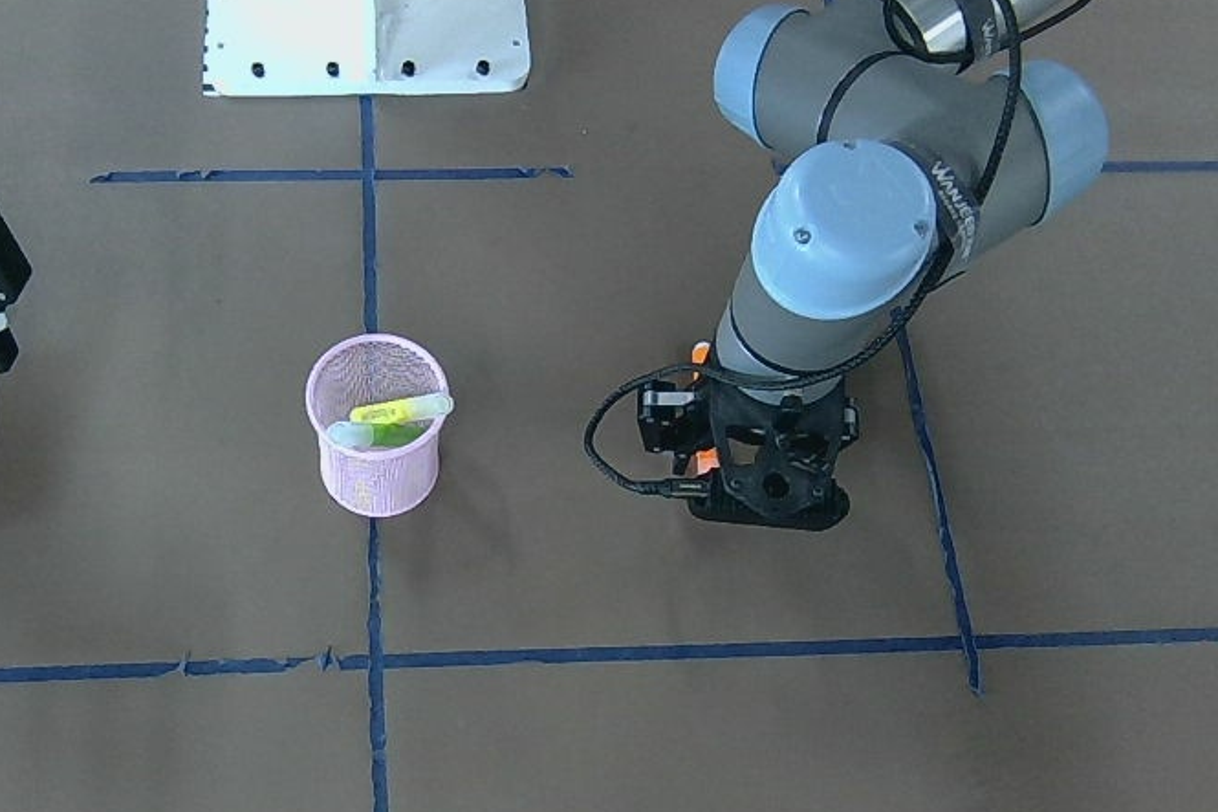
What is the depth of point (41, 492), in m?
0.876
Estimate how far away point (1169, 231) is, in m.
1.012
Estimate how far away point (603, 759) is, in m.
0.816
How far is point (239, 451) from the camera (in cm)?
89.0
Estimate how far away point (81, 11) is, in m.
1.052
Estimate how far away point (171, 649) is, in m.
0.837
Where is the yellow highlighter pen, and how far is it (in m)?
(392, 413), 0.836 m
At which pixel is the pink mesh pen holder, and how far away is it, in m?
(354, 373), 0.857 m
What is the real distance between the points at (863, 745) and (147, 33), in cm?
78.9
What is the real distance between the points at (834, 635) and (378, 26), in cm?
59.2
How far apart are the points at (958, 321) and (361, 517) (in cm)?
48.1
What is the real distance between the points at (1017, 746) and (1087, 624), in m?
0.107
